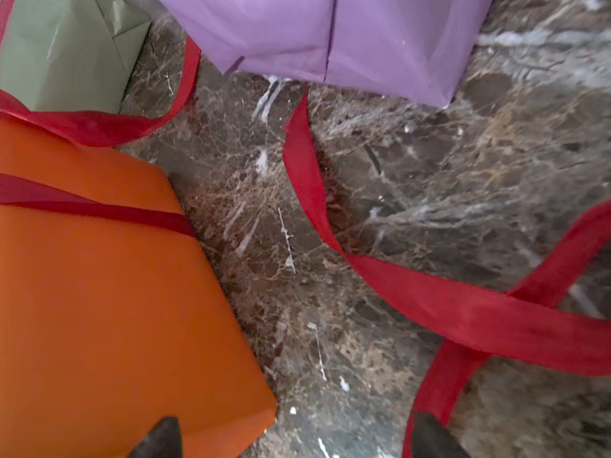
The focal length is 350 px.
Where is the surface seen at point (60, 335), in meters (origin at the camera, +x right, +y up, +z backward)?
(-0.080, -0.033, -0.112)

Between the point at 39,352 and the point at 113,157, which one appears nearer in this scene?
the point at 39,352

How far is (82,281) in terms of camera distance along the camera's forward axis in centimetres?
13.2

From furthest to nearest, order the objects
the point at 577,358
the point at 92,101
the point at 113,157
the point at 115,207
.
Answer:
the point at 92,101, the point at 113,157, the point at 115,207, the point at 577,358

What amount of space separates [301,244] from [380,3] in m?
0.101

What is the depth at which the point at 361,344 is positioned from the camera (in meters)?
0.147

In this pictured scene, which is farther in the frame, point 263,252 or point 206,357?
point 263,252

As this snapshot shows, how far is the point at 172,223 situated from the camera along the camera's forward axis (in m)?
0.203

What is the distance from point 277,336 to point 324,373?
0.030 meters

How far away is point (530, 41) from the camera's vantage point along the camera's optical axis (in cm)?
13.2

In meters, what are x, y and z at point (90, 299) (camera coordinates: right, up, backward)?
(-0.081, -0.025, -0.129)

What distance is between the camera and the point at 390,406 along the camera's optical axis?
13.5cm

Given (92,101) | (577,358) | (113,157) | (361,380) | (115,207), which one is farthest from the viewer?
(92,101)

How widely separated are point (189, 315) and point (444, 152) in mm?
129

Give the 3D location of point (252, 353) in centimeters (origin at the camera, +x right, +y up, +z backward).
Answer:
(-2.7, -5.8, -17.4)

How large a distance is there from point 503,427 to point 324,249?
91 mm

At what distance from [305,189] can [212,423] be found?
0.333 feet

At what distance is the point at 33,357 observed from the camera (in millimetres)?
102

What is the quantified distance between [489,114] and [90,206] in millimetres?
177

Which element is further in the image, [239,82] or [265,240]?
[239,82]

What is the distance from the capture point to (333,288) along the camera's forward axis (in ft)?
0.521

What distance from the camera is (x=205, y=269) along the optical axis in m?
0.194

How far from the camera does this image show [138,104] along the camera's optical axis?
0.980 feet
